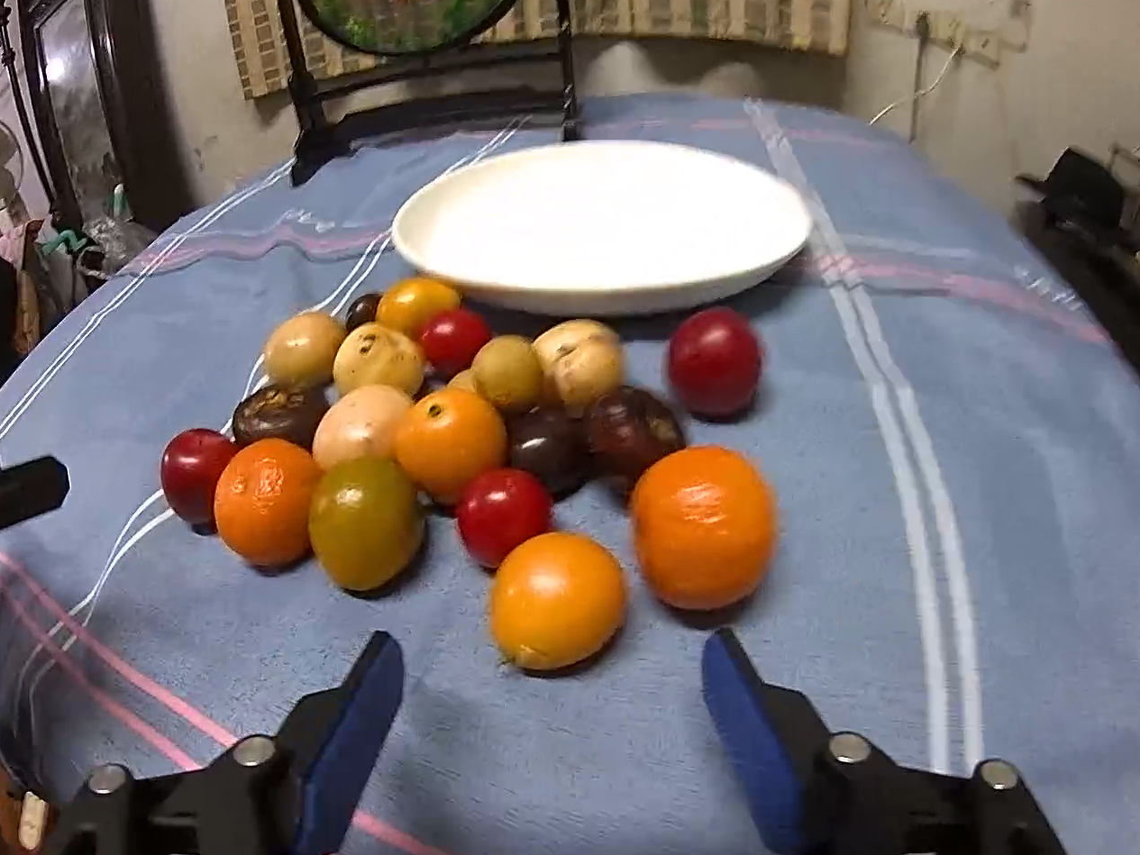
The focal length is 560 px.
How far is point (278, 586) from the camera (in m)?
0.17
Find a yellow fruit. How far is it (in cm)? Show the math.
Location: (559, 594)
Edges: (558, 532), (558, 668)
Apparent size = 668 - 532 = 136 px
Actual size ≈ 3.6 cm
Depth = focal length · actual size / apparent size = 560 · 3.6 / 136 = 14.8 cm
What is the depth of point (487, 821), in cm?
11.9
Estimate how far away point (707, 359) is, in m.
0.19
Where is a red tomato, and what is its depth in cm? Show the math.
Location: (504, 508)
Edges: (461, 539), (542, 483)
Apparent size = √((542 - 461)² + (539 - 483)²) = 98 px
Actual size ≈ 2.9 cm
Depth = focal length · actual size / apparent size = 560 · 2.9 / 98 = 16.6 cm
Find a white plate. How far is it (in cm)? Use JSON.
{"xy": [579, 228], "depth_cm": 33.1}
